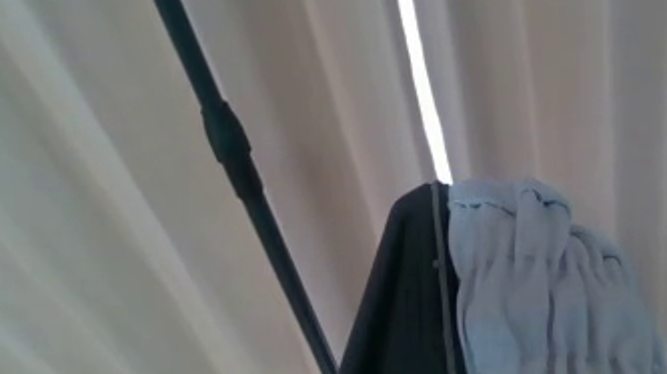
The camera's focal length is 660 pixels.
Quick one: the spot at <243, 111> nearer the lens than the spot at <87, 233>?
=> yes
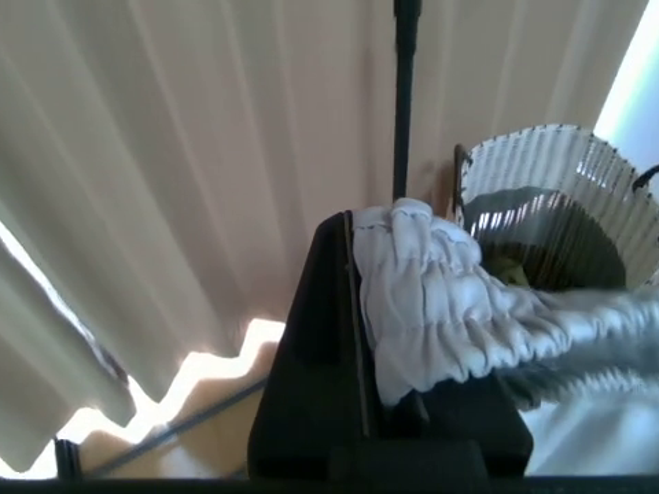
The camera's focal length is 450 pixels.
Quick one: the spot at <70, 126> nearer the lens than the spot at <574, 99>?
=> yes
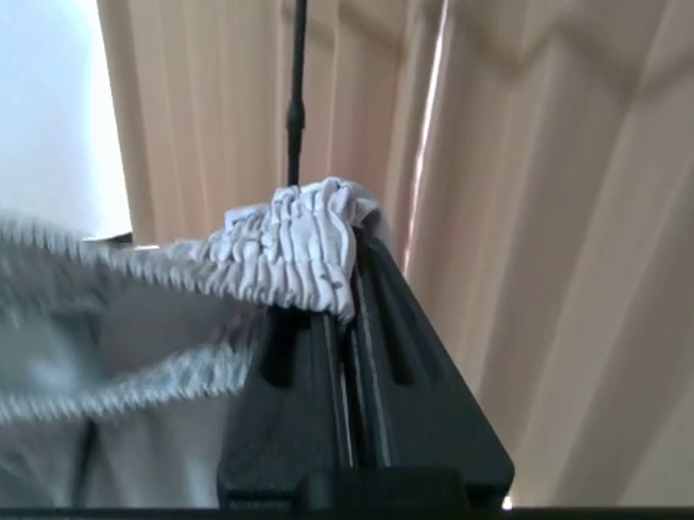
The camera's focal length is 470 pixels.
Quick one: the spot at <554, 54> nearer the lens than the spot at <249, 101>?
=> yes
